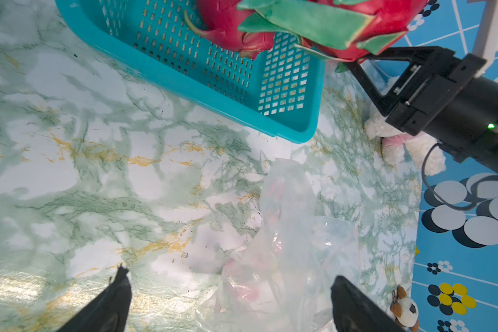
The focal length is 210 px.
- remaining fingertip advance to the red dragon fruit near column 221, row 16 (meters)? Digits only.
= 0.221
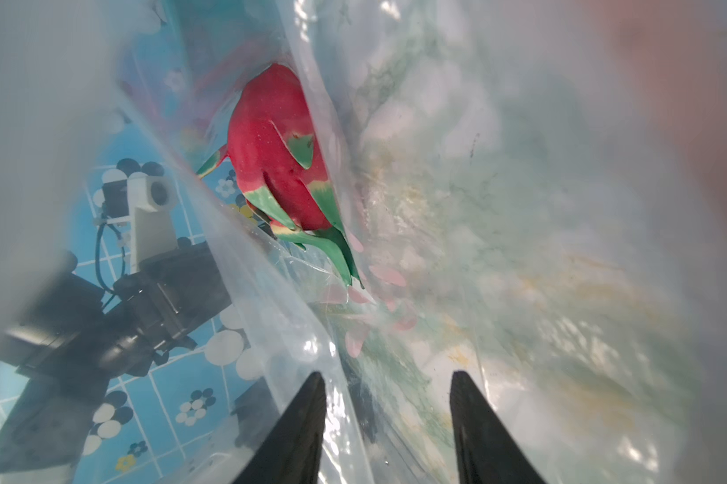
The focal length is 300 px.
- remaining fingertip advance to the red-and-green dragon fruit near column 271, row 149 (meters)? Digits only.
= 0.146
